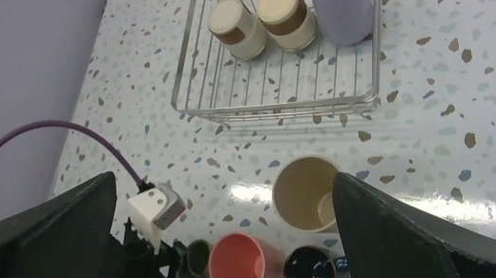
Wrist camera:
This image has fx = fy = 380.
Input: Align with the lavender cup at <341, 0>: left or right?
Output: right
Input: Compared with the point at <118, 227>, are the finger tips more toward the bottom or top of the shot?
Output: top
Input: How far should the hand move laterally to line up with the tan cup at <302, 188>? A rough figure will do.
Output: right by 10 cm
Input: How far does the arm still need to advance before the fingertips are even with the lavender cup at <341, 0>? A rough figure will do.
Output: 36 cm
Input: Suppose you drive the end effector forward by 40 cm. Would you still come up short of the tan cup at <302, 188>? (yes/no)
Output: no
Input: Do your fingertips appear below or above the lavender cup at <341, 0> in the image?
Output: below
